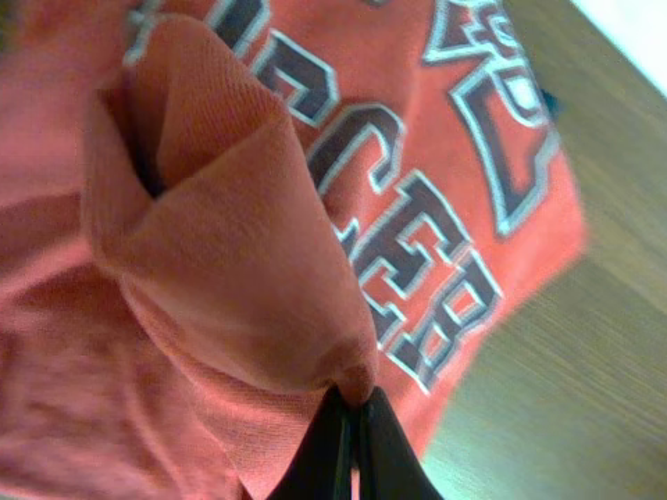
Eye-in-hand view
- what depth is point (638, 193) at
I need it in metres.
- 0.360 metres
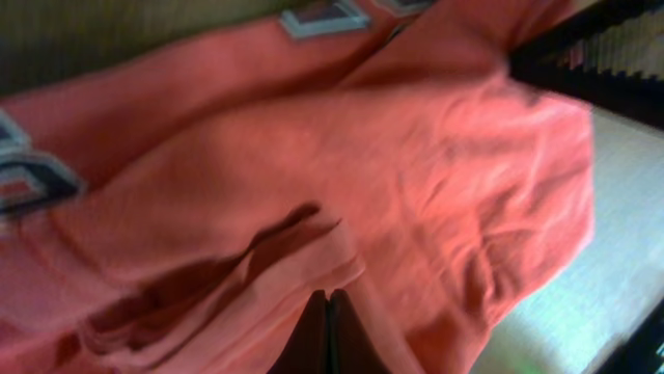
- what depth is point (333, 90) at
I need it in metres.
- 0.125 metres
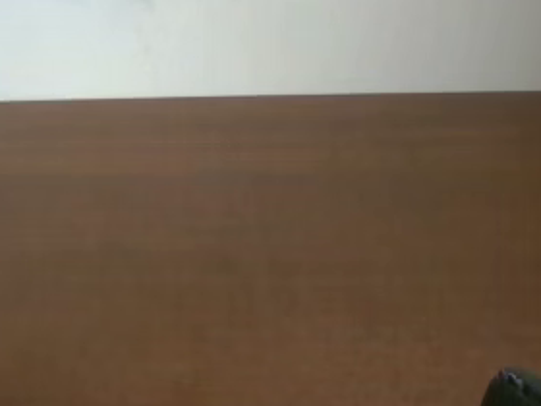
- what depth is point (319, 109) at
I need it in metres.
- 0.592 metres
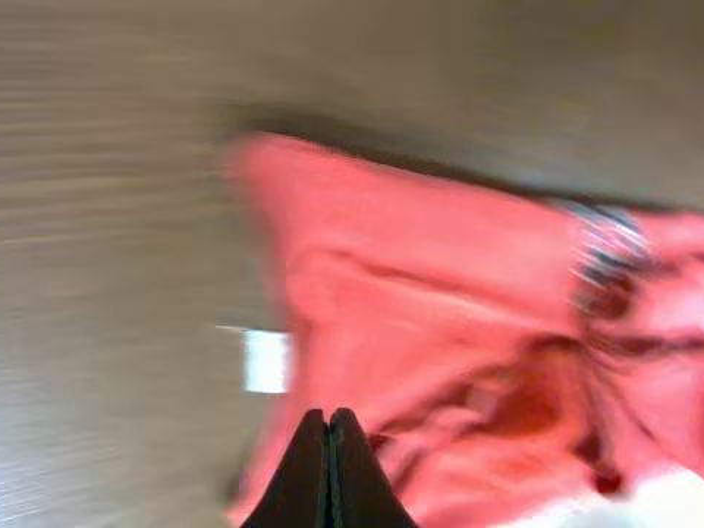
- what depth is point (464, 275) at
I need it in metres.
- 0.234 metres
